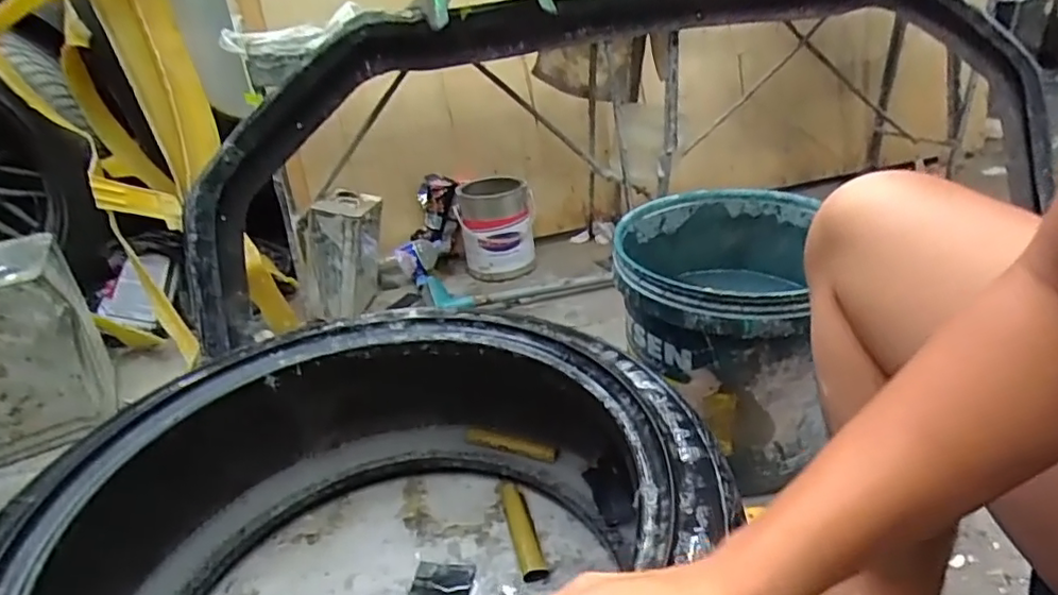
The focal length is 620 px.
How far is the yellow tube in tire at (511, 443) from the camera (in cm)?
89.2
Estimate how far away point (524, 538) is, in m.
0.79
